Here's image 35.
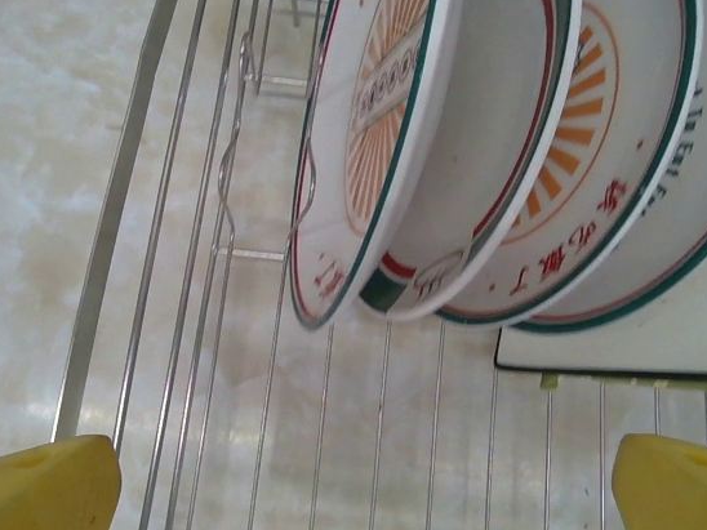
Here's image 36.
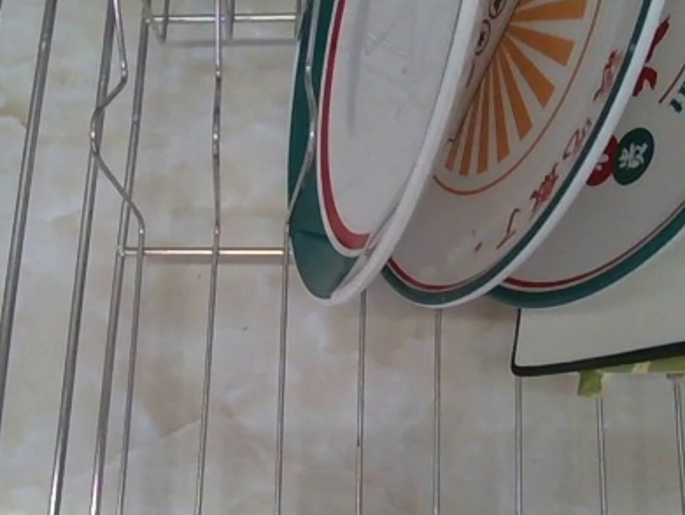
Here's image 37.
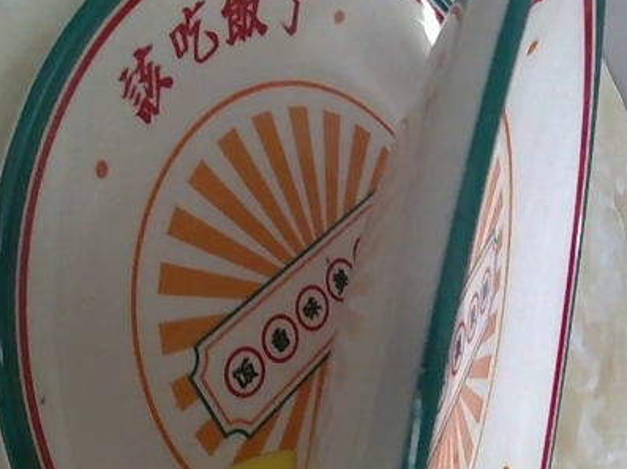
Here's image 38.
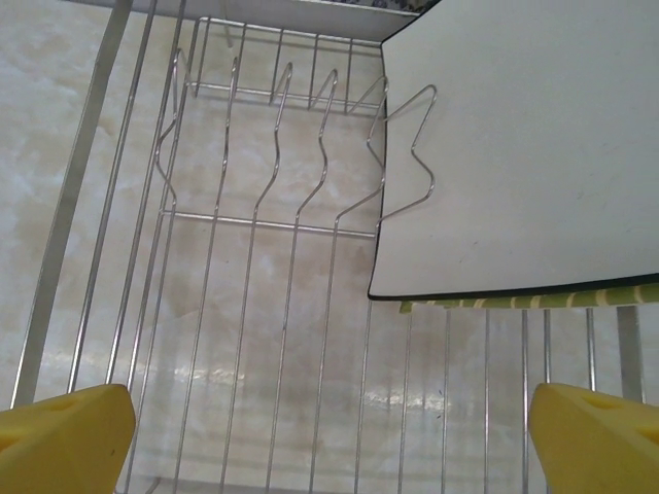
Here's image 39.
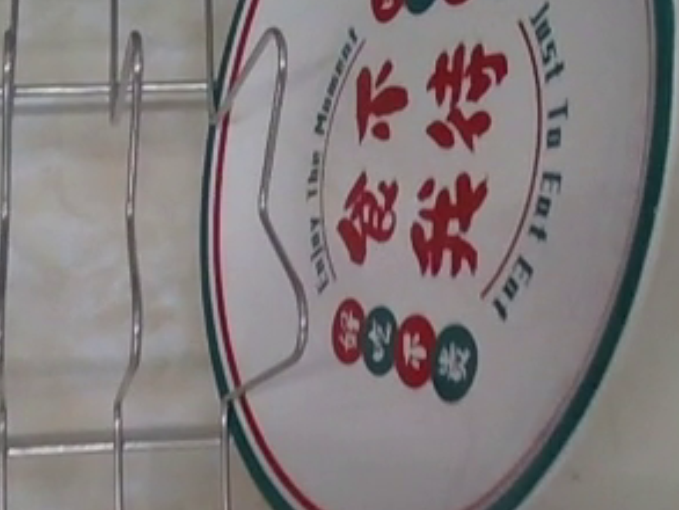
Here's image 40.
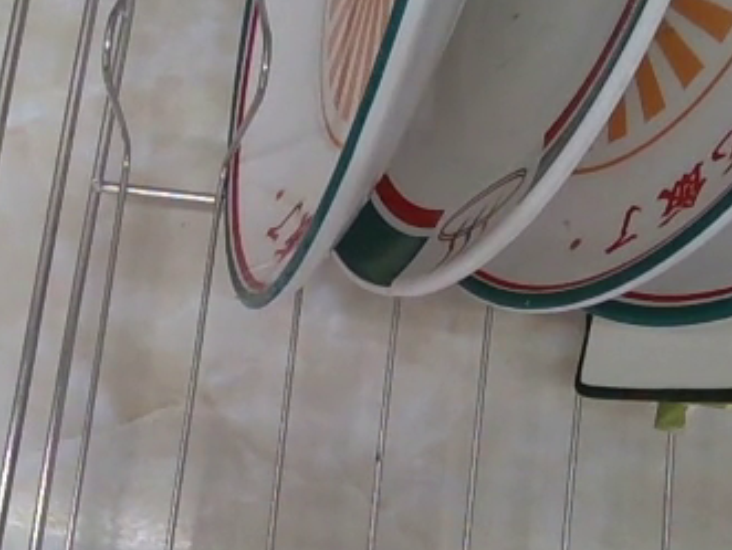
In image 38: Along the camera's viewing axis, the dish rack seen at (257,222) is 328 mm out.
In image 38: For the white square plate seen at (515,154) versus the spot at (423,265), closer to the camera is the white square plate seen at (515,154).
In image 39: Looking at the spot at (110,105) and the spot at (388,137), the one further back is the spot at (110,105).
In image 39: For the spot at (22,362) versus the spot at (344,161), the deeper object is the spot at (22,362).
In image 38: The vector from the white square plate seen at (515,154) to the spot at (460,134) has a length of 43 mm.
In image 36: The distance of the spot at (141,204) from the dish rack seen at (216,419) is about 106 mm.
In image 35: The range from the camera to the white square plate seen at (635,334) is 206 mm.
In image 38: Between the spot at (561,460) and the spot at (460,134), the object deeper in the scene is the spot at (460,134).
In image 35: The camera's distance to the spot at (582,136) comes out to 195 mm.
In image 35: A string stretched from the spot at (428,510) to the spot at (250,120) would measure 257 mm.
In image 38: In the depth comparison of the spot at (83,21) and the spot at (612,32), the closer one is the spot at (612,32).
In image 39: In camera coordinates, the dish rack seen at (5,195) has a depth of 297 mm.
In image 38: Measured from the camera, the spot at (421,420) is 307 mm away.
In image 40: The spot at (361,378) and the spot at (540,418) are 62 mm apart.
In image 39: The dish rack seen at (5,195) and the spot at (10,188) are 3 mm apart.
